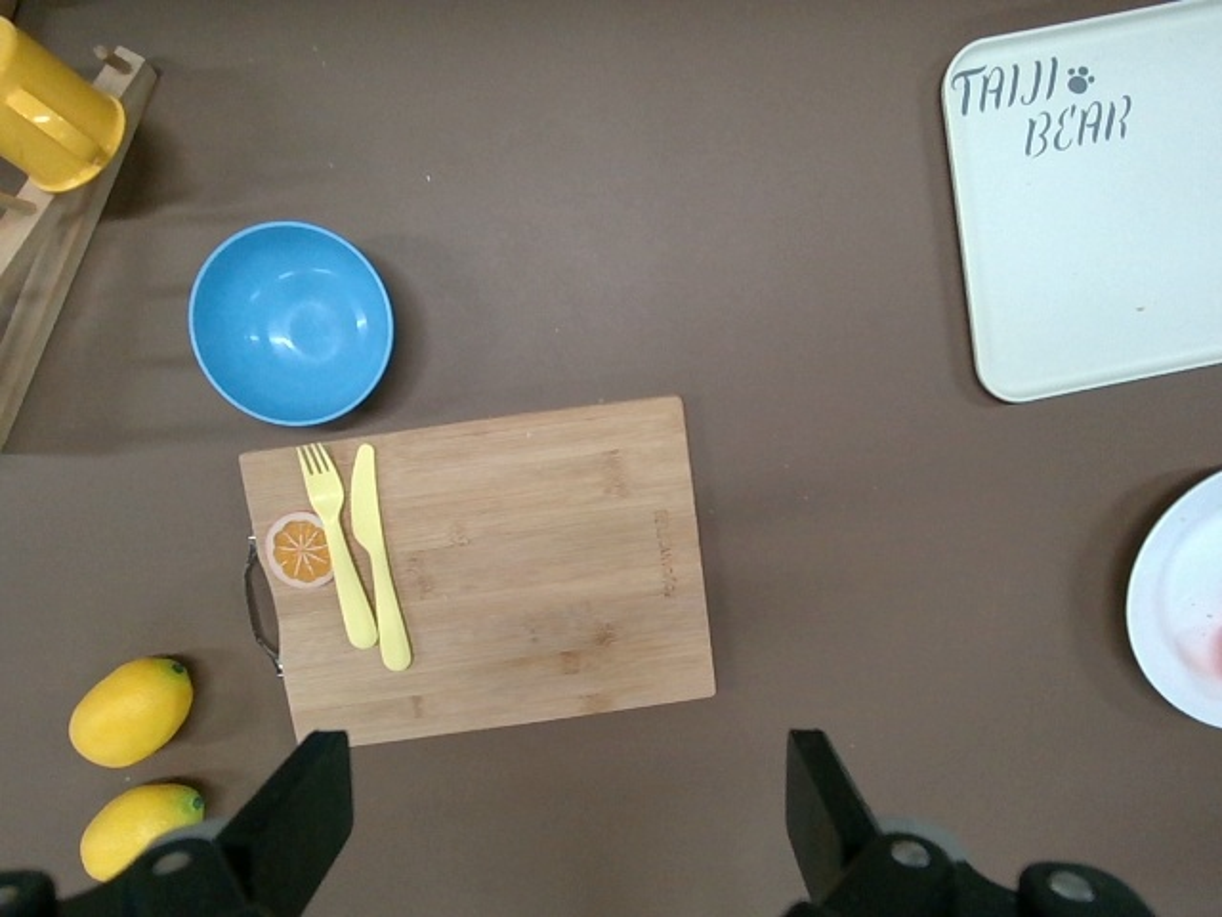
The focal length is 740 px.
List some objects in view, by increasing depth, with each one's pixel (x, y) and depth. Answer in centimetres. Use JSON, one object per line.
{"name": "yellow mug", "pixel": [56, 127], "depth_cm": 43.1}
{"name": "wooden mug rack", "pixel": [44, 237], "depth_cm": 49.2}
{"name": "yellow lemon", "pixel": [130, 713], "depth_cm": 52.1}
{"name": "blue bowl", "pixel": [291, 323], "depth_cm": 53.0}
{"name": "yellow lemon", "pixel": [138, 816], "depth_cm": 53.8}
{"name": "yellow fork", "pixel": [323, 484], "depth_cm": 54.3}
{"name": "yellow knife", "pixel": [367, 526], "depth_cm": 55.0}
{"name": "white tray", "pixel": [1087, 155], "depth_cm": 55.3}
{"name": "wooden cutting board", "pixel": [547, 566], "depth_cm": 56.2}
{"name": "white plate", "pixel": [1175, 587], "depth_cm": 59.1}

